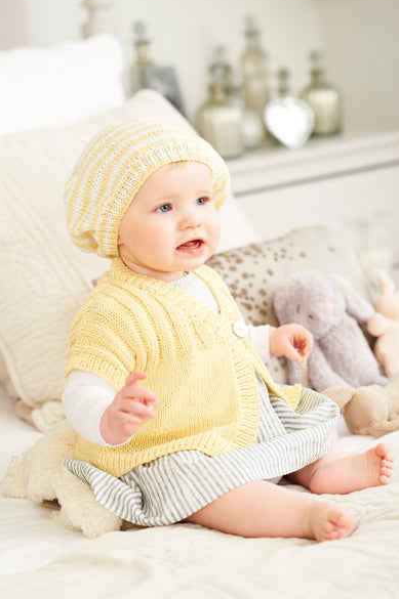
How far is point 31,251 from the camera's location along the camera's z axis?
1354 mm

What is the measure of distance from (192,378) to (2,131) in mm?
797

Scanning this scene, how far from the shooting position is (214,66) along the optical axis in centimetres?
245

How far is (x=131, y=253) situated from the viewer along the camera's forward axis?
104cm

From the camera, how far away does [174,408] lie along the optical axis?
970mm

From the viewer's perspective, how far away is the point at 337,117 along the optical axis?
2.58 metres

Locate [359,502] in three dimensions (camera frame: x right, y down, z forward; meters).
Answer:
(0.18, 0.23, 0.91)

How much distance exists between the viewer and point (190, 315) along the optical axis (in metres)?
1.01

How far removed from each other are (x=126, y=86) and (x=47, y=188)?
119cm

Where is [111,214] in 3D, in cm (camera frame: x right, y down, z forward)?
(-11, -11, 101)

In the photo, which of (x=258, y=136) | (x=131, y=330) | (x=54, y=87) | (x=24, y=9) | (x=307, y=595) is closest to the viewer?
(x=307, y=595)

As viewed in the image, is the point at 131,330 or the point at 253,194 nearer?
the point at 131,330

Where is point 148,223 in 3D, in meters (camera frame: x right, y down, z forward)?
(-0.06, -0.09, 0.99)

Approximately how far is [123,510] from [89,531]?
5 centimetres

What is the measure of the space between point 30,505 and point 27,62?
3.26 ft

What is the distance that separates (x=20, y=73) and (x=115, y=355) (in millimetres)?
907

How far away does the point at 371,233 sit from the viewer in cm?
222

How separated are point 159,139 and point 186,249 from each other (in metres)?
0.14

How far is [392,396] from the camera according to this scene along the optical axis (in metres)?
1.23

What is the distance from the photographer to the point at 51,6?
2328 millimetres

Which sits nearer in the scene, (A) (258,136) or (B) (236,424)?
(B) (236,424)

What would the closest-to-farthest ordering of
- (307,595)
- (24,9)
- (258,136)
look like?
(307,595) < (24,9) < (258,136)

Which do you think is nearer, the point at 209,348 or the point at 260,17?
the point at 209,348
